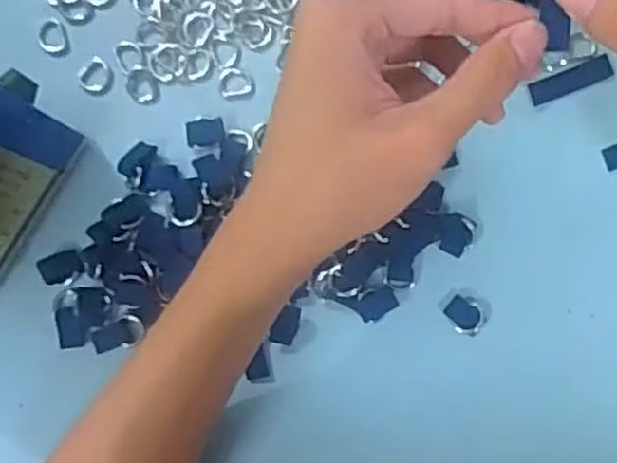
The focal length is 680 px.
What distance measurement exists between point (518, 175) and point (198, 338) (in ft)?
0.630

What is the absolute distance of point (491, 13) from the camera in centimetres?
27.5

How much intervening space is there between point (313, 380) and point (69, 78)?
0.697 ft

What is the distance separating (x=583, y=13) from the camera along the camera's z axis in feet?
0.860

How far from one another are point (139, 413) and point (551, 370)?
0.209 meters

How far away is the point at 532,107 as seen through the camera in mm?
369

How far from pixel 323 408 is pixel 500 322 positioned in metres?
0.108

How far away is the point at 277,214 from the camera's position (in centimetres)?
27.1

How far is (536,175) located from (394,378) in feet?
0.443

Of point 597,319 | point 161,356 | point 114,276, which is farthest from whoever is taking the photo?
point 114,276

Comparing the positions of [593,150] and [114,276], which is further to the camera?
[114,276]

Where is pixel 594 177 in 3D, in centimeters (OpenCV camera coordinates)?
(15.5, -2.9, 35.8)

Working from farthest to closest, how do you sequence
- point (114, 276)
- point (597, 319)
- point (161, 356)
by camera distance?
point (114, 276)
point (597, 319)
point (161, 356)

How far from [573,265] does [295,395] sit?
16.8 centimetres

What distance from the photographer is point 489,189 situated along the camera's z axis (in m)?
0.369

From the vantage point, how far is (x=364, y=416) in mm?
363

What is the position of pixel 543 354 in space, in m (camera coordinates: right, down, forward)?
(0.128, 0.067, 0.353)

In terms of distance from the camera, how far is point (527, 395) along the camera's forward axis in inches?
13.84

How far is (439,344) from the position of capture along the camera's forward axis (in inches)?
14.26

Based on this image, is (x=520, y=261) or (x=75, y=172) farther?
(x=75, y=172)

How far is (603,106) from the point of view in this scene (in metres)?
0.360

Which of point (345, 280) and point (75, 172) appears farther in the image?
point (75, 172)

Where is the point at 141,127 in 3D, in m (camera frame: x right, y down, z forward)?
(-0.086, -0.053, 0.410)
